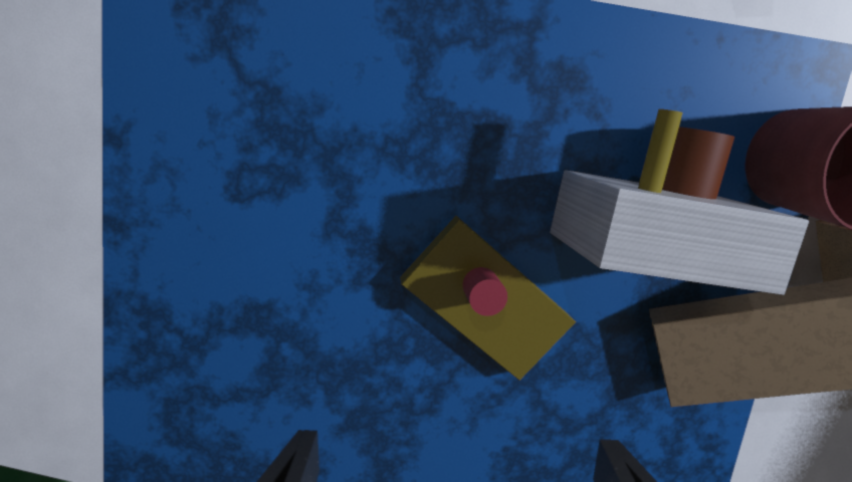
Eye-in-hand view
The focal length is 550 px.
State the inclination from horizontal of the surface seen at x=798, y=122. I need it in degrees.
88
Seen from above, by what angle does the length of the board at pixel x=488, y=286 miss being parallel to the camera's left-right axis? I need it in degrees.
42
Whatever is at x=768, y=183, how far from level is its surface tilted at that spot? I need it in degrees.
87
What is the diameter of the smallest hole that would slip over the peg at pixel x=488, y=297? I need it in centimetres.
2
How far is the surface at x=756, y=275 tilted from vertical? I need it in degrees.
90
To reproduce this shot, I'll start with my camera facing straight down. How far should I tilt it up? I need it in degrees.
15
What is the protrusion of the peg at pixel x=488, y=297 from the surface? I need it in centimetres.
2
